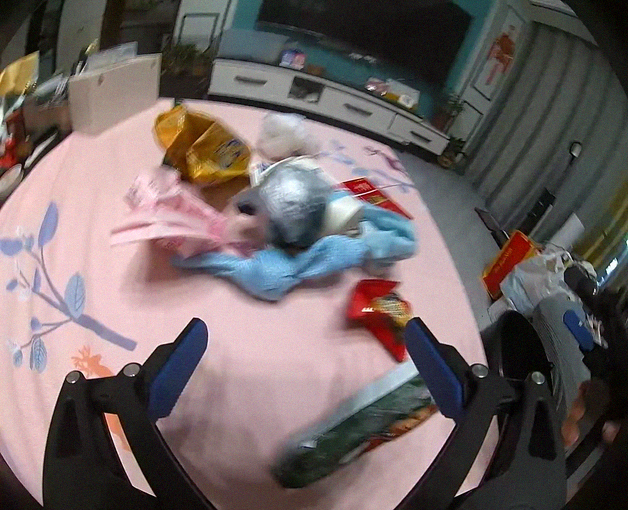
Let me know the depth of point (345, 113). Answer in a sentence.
That's 1593 millimetres.
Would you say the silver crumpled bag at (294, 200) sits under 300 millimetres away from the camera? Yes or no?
yes
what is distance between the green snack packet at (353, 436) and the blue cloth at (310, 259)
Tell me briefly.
Roughly 129 millimetres in a straight line.
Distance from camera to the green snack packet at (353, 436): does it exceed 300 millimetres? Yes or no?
no
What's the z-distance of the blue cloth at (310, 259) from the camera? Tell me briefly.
About 177 millimetres from the camera.
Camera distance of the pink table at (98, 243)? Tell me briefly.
Approximately 160 millimetres.
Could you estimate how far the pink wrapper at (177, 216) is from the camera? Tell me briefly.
Roughly 145 millimetres.
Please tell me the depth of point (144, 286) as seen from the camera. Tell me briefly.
Roughly 156 millimetres from the viewpoint.
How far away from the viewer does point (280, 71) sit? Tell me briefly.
1332 millimetres or so.
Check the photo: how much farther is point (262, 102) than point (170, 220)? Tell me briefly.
by 1390 millimetres
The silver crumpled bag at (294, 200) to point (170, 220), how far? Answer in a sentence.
It's about 84 millimetres.
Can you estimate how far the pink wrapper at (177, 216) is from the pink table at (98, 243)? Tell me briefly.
Roughly 104 millimetres in a straight line.
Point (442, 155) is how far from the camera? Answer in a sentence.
It's 1971 millimetres away.
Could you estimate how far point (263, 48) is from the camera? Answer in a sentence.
That's 1240 millimetres.
